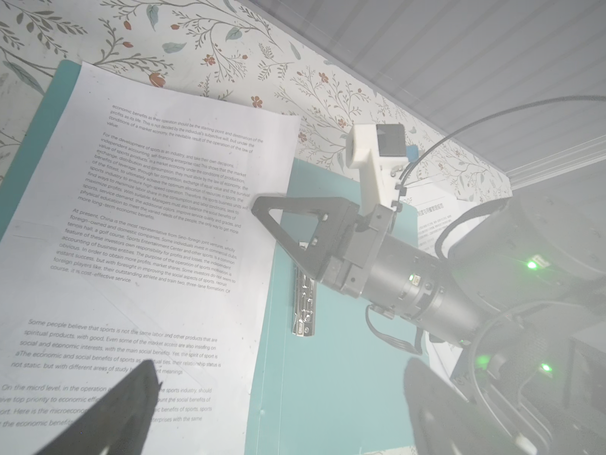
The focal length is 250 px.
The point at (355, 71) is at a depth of 51 centimeters.
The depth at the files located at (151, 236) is 22 centimeters.
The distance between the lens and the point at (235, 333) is 24 centimeters.
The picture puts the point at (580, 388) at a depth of 18 centimeters.
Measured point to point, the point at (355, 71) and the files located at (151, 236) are 47 centimeters apart.
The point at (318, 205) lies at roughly 22 centimeters from the camera.
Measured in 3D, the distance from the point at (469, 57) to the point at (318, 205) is 46 centimeters.
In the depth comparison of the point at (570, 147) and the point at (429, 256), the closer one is the point at (429, 256).
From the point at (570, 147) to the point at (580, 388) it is 74 centimeters.
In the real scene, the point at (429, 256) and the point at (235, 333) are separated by 18 centimeters, point to point.
